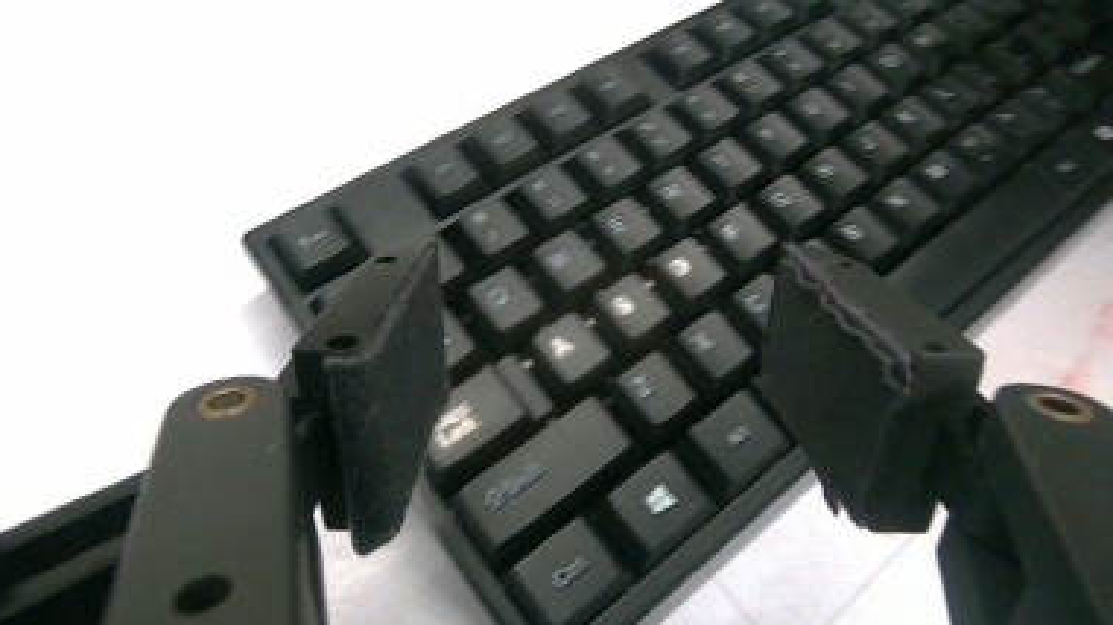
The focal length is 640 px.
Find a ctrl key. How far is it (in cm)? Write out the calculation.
Location: (565, 582)
Opposite edges: (526, 616), (605, 551)
Size in pixels = √((605 − 526)² + (616 − 551)²) = 102 px
Physical size ≈ 2.0 cm
Distance = focal length × physical size ÷ size in pixels = 640 × 2.0 ÷ 102 = 12.5 cm
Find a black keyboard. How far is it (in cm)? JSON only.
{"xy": [912, 132], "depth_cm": 18.6}
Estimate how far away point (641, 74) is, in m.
0.19
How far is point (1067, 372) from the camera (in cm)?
17.7
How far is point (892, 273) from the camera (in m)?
0.17
